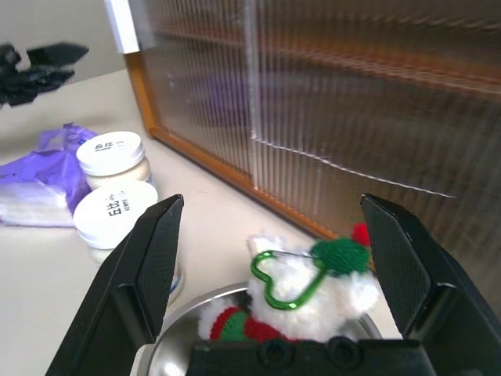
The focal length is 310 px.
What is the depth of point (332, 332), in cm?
14.1
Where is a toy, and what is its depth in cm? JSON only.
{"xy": [305, 295], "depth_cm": 14.1}
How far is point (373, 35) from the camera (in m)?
0.167
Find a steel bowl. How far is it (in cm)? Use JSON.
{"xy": [167, 359], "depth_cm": 17.8}
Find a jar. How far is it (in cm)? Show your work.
Pixel: (112, 157)
Endpoints: (79, 163), (144, 156)
Span in pixels = sqrt((144 - 79)^2 + (163 - 156)^2) = 65 px
Physical span ≈ 5.1 cm
Depth = focal length * physical span / span in pixels = 310 * 5.1 / 65 = 24.3 cm
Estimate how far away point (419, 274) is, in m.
0.070
